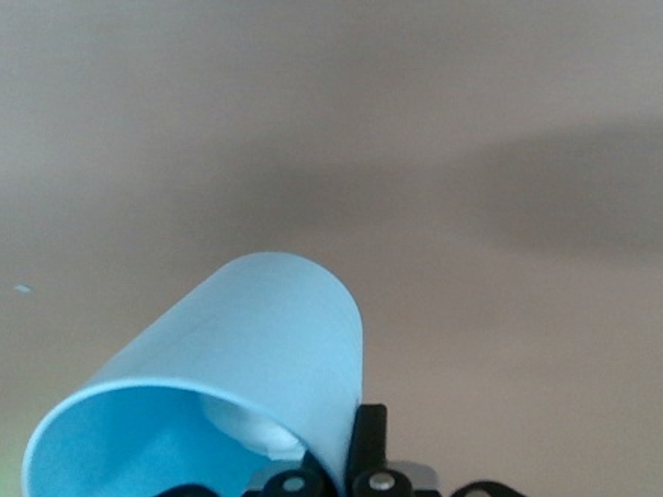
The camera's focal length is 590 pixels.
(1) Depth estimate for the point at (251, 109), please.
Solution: approximately 30.9cm
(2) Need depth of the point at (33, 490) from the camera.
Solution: approximately 15.3cm
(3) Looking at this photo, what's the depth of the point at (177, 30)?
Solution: approximately 29.7cm
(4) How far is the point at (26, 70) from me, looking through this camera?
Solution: approximately 33.9cm
